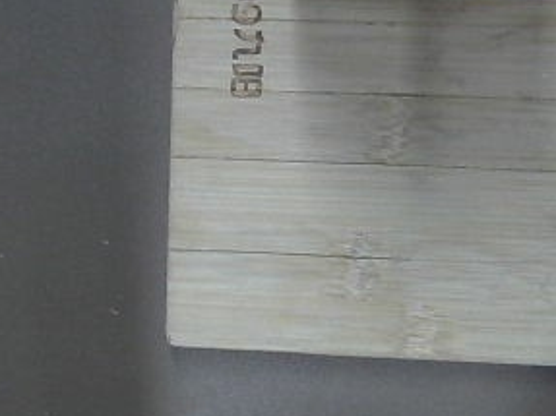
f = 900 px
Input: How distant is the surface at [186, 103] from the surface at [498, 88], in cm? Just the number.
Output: 9.8
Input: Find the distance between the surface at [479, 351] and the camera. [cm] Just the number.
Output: 29.9
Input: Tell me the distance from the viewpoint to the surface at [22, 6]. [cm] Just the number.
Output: 29.9
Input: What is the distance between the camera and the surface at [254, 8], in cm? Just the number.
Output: 28.5
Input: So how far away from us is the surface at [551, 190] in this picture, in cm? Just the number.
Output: 29.3
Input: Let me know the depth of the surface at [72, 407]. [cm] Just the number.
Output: 31.5
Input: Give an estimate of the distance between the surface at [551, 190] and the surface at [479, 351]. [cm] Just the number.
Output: 5.6
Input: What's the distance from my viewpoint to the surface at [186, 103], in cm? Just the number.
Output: 28.8
